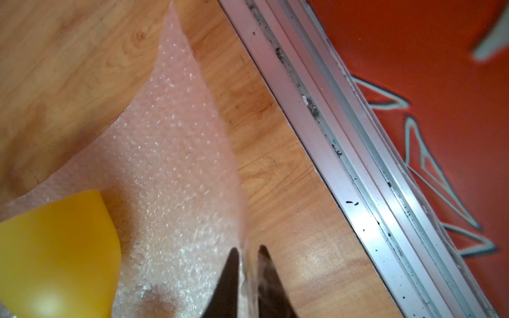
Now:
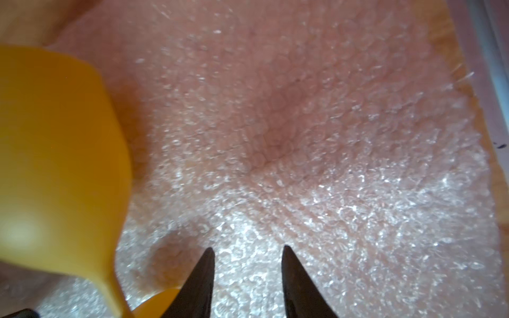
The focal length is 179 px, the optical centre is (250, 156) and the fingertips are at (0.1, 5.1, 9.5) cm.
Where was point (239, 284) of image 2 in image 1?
out of view
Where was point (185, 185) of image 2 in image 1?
[153, 257]
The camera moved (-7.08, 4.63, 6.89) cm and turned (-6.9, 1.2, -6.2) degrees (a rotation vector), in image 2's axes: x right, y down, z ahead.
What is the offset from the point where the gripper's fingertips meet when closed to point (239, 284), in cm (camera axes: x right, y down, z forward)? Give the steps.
Same point in image 1: out of view, so can't triangulate
Estimated depth: about 14.5 cm
Right of the camera: about -0.8 cm
Down from the camera: about 9.7 cm
From the fingertips = (right, down, depth) - fingertips = (-0.8, 9.7, 14.5) - (0.1, 5.1, 9.5) = (-0.9, 4.6, 5.0) cm
Between the fingers? no
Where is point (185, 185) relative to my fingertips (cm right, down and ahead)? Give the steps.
Same point in image 1: (153, 257)
Lens distortion: small
Without the rotation = (153, 257) rotated by (6.9, -1.2, 6.2) degrees = (145, 221)
Parallax in x = 145 - 185 = -40 px
Pixels from centre = 145 - 250 = -105 px
Depth = (focal length * move right - pixels from centre * move ahead) / parallax = (179 * (-7.08) - (-105) * 6.89) / (-40) = (-1267.32 - (-723.45)) / (-40) = -543.87 / (-40) = 13.6 cm
Right of the camera = (x - centre x) * depth / focal length = (185 - 250) * 13.6 / 179 = -4.9 cm
Down from the camera = (y - centre y) * depth / focal length = (185 - 156) * 13.6 / 179 = 2.2 cm
From the fingertips = (right, down, depth) - fingertips = (-4.9, 2.2, 13.6) - (0.1, 5.1, 9.5) = (-5.0, -2.9, 4.1) cm
Between the fingers? no
